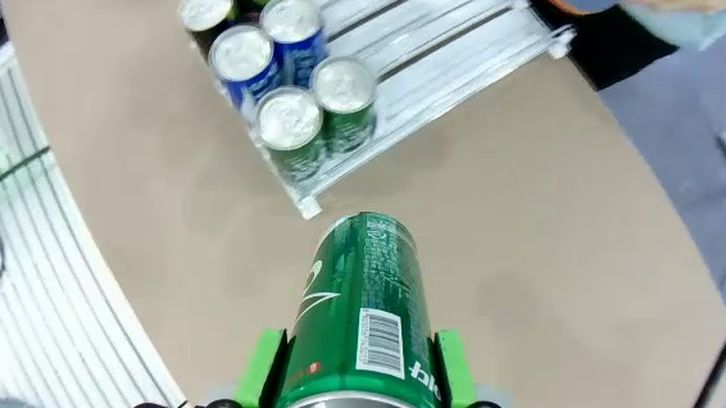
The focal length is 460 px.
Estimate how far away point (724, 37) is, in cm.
151.0
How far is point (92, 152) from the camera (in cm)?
48.8
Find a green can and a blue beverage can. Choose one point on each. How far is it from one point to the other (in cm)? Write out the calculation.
Green can: at (344, 84), depth ≈ 35.1 cm
Blue beverage can: at (244, 64), depth ≈ 35.1 cm
Difference in the image plane ≈ 8.3 cm
Depth difference = 35.1 - 35.1 = 0.0 cm
Straight-line distance = √(difference in the image plane² + depth difference²) = √(8.3² + 0.0²) = 8.3 cm
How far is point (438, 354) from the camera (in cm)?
13.5
